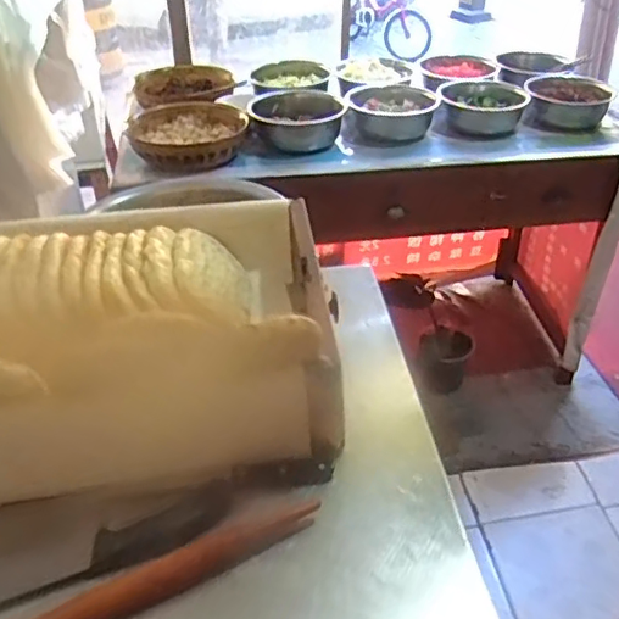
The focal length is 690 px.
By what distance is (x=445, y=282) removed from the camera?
2.569 m

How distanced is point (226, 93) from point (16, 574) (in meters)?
1.447

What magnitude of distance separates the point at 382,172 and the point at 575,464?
0.916 m

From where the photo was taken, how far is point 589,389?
205.1 cm

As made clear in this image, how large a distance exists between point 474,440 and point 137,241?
132.1 cm

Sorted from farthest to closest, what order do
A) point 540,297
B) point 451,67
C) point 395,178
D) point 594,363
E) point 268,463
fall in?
point 540,297, point 594,363, point 451,67, point 395,178, point 268,463

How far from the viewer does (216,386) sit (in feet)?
2.124

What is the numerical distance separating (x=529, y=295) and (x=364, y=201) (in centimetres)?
101.1

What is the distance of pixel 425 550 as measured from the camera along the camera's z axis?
2.040ft

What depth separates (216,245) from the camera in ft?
2.954

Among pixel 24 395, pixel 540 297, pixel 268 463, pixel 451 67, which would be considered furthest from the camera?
pixel 540 297

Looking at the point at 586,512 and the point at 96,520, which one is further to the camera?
the point at 586,512

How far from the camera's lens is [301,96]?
169.2 centimetres

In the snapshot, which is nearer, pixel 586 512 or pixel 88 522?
pixel 88 522

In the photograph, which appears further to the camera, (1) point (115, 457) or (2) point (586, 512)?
(2) point (586, 512)

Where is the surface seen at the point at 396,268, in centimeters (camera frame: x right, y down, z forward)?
(31.2, -14.7, 244.4)

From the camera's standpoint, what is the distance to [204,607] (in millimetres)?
578

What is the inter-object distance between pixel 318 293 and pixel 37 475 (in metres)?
0.317

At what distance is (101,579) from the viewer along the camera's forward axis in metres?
0.595

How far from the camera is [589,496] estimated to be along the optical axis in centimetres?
167.2

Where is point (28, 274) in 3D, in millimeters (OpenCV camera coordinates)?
(-300, -39, 783)

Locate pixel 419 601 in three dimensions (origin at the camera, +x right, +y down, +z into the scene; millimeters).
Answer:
(94, 245, 586)

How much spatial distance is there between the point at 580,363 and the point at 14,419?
73.02 inches
